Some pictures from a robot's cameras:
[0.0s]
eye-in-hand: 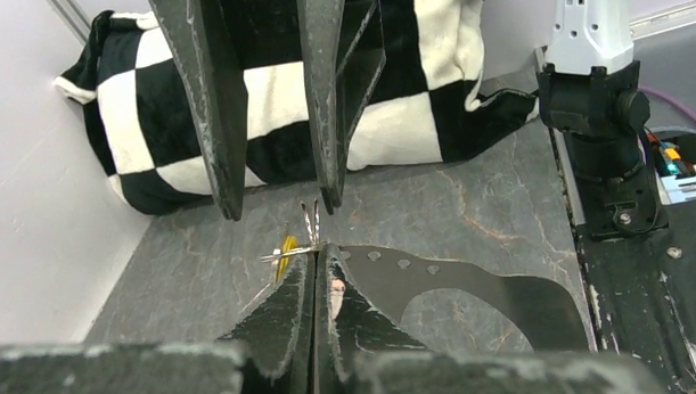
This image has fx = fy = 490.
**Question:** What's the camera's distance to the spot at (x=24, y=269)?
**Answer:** 28.0 inches.

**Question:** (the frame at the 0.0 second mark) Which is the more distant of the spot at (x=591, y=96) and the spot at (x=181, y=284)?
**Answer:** The spot at (x=181, y=284).

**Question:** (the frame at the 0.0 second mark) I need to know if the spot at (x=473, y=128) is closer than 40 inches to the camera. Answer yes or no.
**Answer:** Yes.

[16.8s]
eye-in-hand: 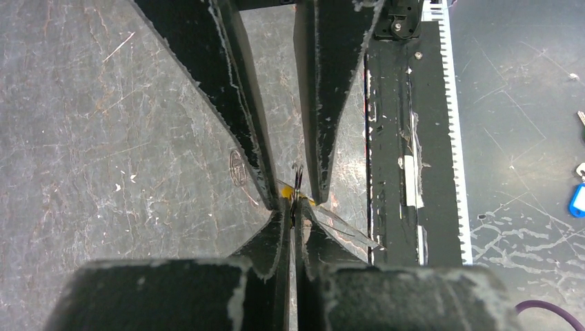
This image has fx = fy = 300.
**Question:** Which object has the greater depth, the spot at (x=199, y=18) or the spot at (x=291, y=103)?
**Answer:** The spot at (x=291, y=103).

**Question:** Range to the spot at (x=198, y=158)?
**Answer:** 16.7 inches.

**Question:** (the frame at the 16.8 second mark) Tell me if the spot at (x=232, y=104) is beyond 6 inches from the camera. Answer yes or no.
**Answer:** No.

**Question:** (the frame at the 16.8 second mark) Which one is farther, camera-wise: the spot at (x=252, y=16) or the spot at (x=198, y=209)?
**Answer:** The spot at (x=252, y=16).

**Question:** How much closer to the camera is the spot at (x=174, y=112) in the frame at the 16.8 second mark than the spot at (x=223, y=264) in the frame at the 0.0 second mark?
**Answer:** 11.5 inches.

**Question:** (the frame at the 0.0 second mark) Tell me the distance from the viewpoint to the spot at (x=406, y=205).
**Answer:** 26.1 inches.

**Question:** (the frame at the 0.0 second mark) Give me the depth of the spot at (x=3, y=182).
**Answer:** 27.8 inches.

